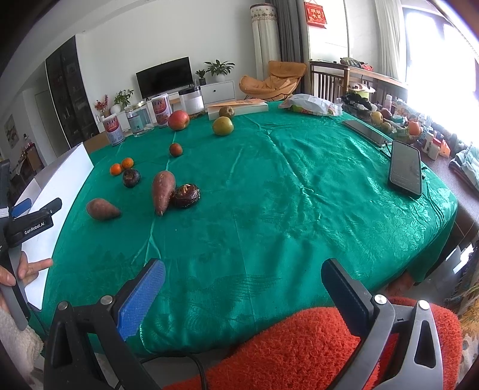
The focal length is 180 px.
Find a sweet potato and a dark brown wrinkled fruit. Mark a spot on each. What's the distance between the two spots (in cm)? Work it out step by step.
Sweet potato: pixel (163, 186), depth ~ 26.4 cm
Dark brown wrinkled fruit: pixel (185, 196), depth ~ 25.9 cm
Gap in the image plane ~ 4.1 cm
Depth gap = 26.4 - 25.9 = 0.5 cm
Straight-line distance = sqrt(gap in the image plane**2 + depth gap**2) = sqrt(4.1**2 + 0.5**2) = 4.1 cm
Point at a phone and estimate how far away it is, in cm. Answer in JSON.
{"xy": [356, 126], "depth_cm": 43.7}
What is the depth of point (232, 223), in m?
0.240
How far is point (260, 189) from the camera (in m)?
0.282
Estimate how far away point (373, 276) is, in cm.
15.9
